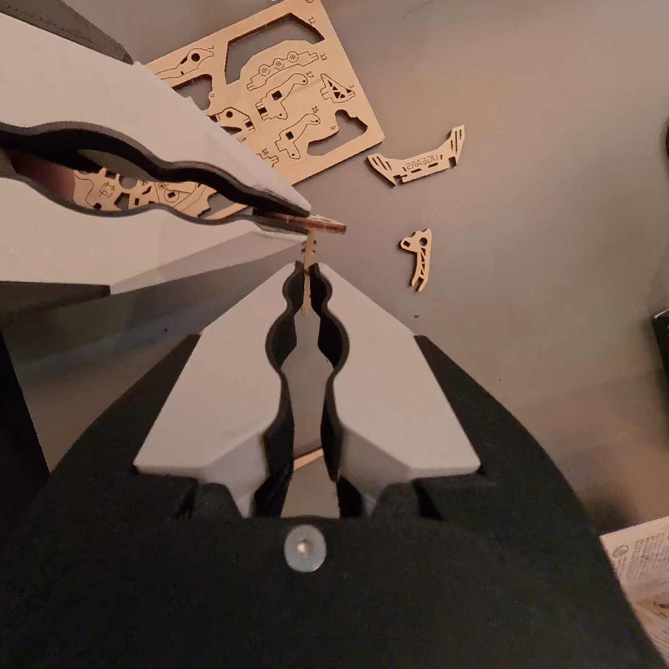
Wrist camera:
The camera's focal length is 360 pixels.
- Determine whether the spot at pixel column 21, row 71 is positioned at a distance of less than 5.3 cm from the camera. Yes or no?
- No.
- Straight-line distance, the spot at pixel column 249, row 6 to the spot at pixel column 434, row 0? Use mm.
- That's roughly 105 mm.
